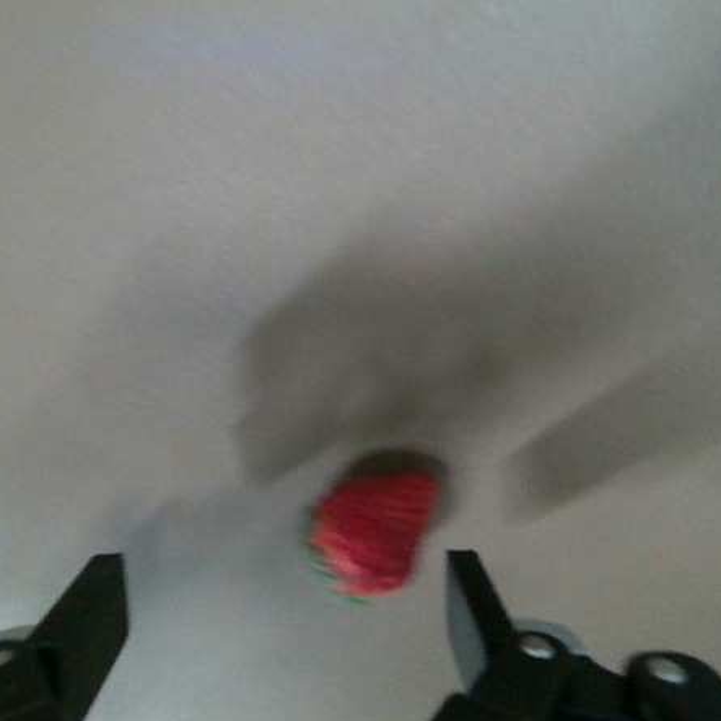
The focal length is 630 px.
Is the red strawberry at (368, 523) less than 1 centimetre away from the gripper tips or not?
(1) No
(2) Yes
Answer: (1) No
